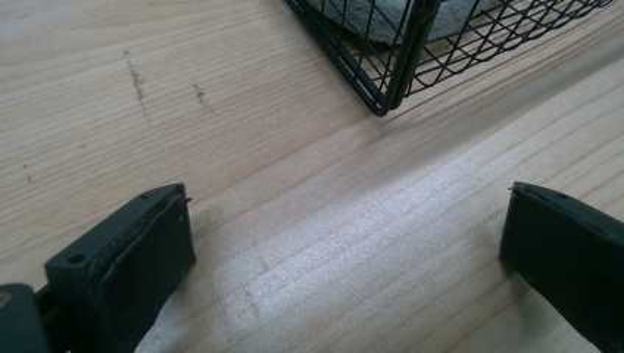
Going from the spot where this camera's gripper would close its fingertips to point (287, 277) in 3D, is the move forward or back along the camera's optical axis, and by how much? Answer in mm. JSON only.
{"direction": "back", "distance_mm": 20}

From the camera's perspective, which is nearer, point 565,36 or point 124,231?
point 124,231

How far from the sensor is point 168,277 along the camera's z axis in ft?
0.244

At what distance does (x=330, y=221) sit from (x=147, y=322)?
5.6 cm

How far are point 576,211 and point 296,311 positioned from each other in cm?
7.1

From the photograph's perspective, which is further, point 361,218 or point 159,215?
point 361,218

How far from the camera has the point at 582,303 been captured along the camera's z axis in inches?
2.57

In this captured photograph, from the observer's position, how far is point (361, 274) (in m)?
0.094

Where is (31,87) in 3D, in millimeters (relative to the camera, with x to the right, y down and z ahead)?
(-111, -35, 126)

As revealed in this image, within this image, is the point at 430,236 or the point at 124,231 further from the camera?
the point at 430,236

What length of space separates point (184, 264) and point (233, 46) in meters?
0.095

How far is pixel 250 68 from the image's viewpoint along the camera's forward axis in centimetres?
13.1

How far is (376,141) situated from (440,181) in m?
0.026

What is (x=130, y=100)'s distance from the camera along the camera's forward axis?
4.86 inches

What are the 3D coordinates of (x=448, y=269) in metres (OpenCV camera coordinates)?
(0.040, 0.028, 0.094)

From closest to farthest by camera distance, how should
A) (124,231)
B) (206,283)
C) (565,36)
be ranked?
1. (124,231)
2. (206,283)
3. (565,36)

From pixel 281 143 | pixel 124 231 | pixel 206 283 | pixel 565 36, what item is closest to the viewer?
pixel 124 231

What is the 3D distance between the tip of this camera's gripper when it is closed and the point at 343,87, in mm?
45

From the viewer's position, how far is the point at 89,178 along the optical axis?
10.8 cm

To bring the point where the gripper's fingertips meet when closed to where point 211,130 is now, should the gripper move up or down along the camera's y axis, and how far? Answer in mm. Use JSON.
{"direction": "up", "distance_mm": 25}

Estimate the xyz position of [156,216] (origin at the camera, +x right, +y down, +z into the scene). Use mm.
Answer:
(-34, 9, 69)

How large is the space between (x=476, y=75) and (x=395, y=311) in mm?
98

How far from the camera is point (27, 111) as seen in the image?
0.120 meters

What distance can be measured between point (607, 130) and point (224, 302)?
5.72 inches

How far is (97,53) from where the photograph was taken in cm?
13.4

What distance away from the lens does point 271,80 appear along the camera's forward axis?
128 millimetres

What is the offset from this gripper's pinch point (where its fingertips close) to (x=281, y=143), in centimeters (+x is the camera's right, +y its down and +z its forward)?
(-2.0, -1.9, 0.1)
